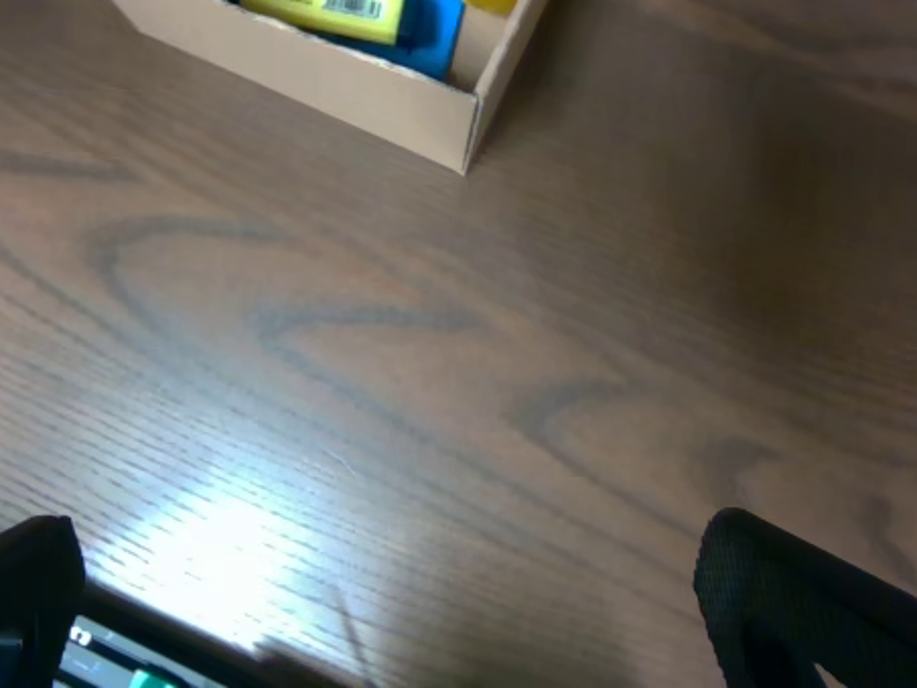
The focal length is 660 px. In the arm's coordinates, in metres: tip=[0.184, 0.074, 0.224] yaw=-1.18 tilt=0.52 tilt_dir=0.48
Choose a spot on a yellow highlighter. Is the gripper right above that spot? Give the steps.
Yellow highlighter: pixel (354, 9)
Going straight down, the gripper lands at: (407, 431)
Offset right in the picture ≈ -0.025 m
Offset up in the picture ≈ 0.196 m
Picture right, in the arm's axes = (cos(yaw), sin(yaw)) = (cos(-1.18), sin(-1.18)) = (0.381, -0.925)
Picture up, in the arm's axes = (-sin(yaw), cos(yaw)) = (0.925, 0.381)
Move = offset right × picture right + offset up × picture up = -0.025 × (0.381, -0.925) + 0.196 × (0.925, 0.381) = (0.172, 0.098) m
Target = tip + move = (0.184, 0.074) + (0.172, 0.098) = (0.356, 0.172) m
Length of the move = √(0.172² + 0.098²) = 0.198 m
Lined up (within 0.02 m)? 0.198 ≥ 0.02, so no
